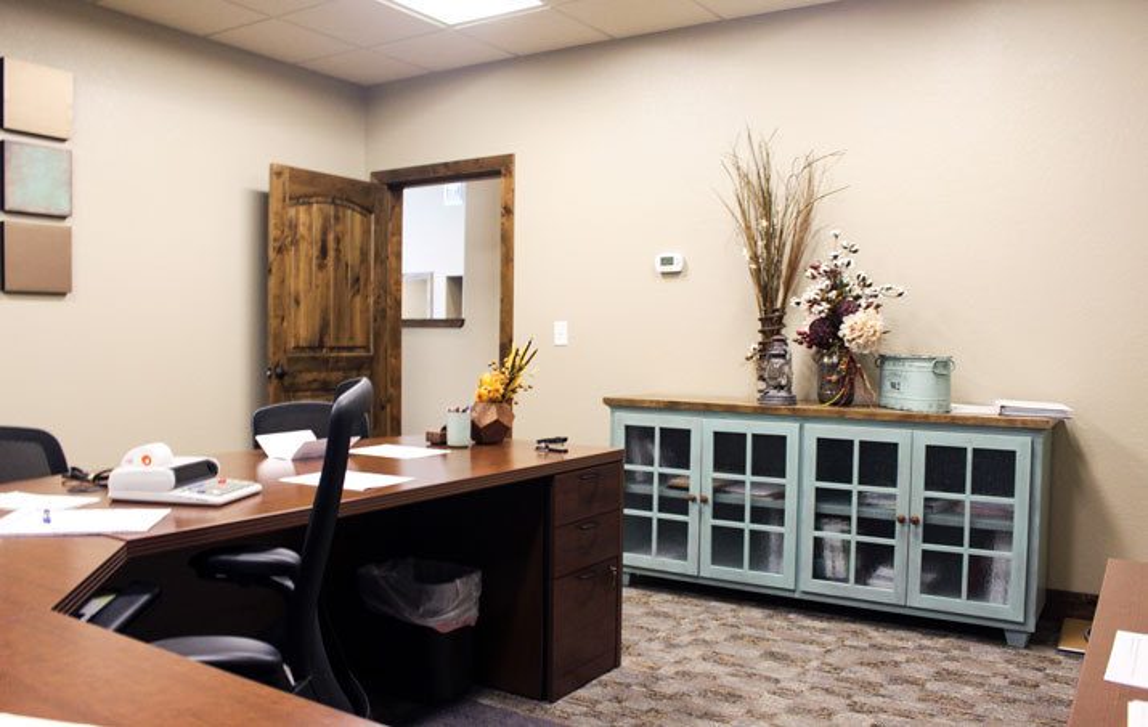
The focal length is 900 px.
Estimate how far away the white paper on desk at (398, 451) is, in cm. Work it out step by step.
Endpoints: (352, 448), (436, 456)
Physical size ≈ 24.8 cm
Size in pixels = sqrt((436 - 352)^2 + (456 - 448)^2) = 84 px
Distance from the camera = focal length * physical size / size in pixels = 900 * 24.8 / 84 = 265.7 cm
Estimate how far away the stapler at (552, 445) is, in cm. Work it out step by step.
Endpoints: (535, 445), (568, 445)
Physical size ≈ 10.3 cm
Size in pixels = 568 - 535 = 33 px
Distance from the camera = focal length * physical size / size in pixels = 900 * 10.3 / 33 = 280.9 cm
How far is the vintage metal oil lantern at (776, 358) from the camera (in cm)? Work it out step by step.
Endpoints: (772, 312), (776, 405)
Physical size ≈ 38.8 cm
Size in pixels = sqrt((776 - 772)^2 + (405 - 312)^2) = 93 px
Distance from the camera = focal length * physical size / size in pixels = 900 * 38.8 / 93 = 375.5 cm
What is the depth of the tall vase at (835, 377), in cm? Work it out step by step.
Endpoints: (837, 349), (837, 406)
Physical size ≈ 22.2 cm
Size in pixels = 406 - 349 = 57 px
Distance from the camera = focal length * physical size / size in pixels = 900 * 22.2 / 57 = 350.5 cm
